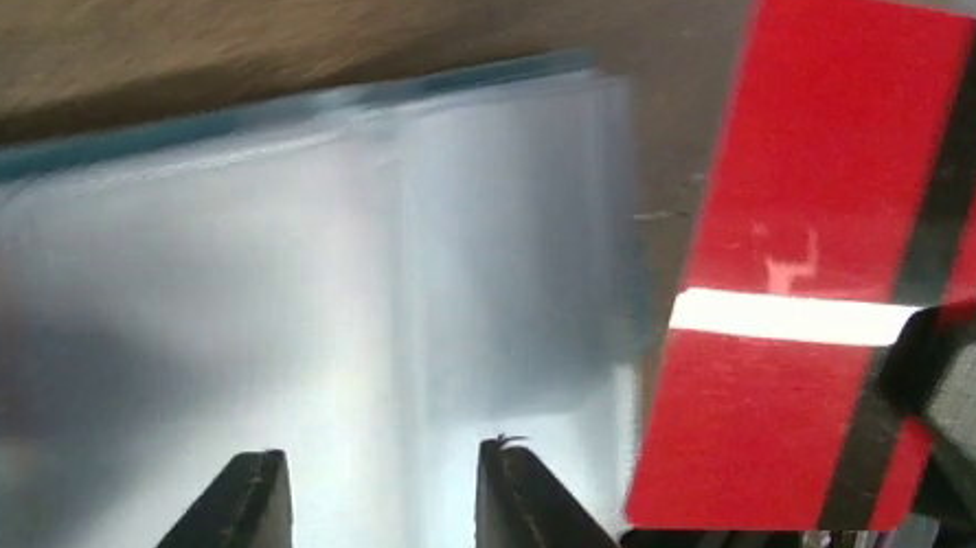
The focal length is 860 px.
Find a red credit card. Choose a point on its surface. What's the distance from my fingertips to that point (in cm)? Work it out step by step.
Where the fingertips would meet: at (384, 500), depth ≈ 9.5 cm
Red credit card: at (884, 115), depth ≈ 12.4 cm
Forward = object depth − fingertip depth = 12.4 − 9.5 = 2.9 cm
Right of the fingertips ≈ 7.3 cm
Down from the fingertips ≈ -4.5 cm
Distance = √(forward² + right² + down²) = √(2.9² + 7.3² + (-4.5)²) = 9.1 cm
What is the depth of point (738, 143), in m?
0.12
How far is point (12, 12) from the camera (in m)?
0.10
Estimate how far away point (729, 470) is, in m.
0.13
